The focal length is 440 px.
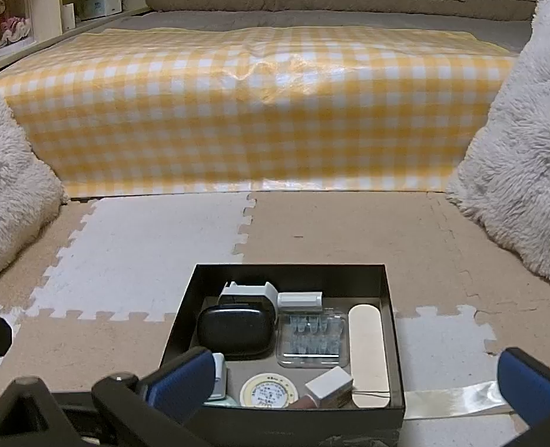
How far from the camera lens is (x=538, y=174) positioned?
466mm

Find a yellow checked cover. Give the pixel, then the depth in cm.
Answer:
[257,111], 63.7 cm

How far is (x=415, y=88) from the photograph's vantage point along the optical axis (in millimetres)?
596

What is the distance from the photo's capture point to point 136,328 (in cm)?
48.6

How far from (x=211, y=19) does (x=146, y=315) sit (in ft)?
4.08

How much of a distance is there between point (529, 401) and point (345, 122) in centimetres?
58.9

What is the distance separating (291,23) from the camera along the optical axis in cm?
139.1

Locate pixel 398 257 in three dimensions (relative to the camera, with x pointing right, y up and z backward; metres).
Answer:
(0.162, -0.045, -0.557)

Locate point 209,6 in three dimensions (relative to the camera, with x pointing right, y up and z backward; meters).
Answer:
(-0.290, 0.844, -1.568)

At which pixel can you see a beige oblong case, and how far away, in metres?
(368, 352), 0.406 metres

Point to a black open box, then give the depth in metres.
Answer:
(180, 320), 0.403 metres

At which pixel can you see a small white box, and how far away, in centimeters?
(330, 384), 35.7 centimeters

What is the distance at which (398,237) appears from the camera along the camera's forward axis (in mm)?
597

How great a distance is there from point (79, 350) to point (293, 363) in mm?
253

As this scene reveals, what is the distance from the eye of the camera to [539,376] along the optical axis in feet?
0.28

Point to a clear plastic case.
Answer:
[312, 334]

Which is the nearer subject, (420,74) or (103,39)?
(420,74)

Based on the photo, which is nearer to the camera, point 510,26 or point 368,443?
point 368,443

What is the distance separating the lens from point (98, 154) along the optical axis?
722 millimetres

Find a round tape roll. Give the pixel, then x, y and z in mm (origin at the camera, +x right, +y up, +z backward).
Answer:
[268,390], at (-9, -149, -375)

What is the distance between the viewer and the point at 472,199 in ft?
1.96

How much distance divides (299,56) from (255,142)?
0.15 m

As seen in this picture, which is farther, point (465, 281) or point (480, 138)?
point (480, 138)
